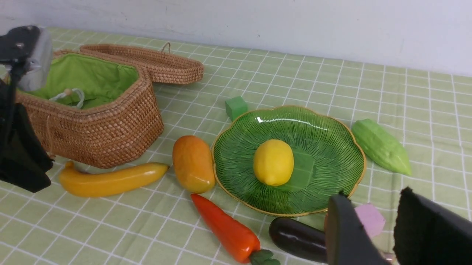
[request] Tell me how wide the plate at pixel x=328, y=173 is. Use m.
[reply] 0.249 metres wide.
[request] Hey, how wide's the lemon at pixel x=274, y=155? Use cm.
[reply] 6.5 centimetres
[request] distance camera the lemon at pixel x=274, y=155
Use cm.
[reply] It's about 52.9 centimetres away.
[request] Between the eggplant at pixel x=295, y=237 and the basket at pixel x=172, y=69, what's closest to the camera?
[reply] the eggplant
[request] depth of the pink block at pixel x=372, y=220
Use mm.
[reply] 463 millimetres, roughly.
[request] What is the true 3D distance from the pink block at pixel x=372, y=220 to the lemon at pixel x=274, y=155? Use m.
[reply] Around 0.169 metres, point to point.
